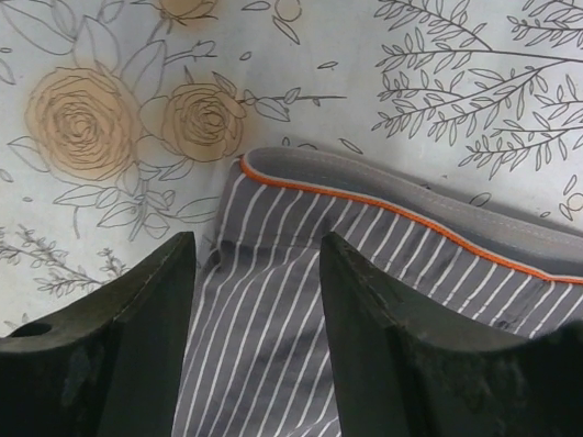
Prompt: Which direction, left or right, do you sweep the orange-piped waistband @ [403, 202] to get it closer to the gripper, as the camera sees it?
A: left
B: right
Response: A: left

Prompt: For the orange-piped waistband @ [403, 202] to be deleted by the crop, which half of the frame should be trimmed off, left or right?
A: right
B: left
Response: A: right

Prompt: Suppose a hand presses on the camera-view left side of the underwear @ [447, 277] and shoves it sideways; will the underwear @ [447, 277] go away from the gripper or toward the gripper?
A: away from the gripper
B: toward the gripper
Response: A: away from the gripper

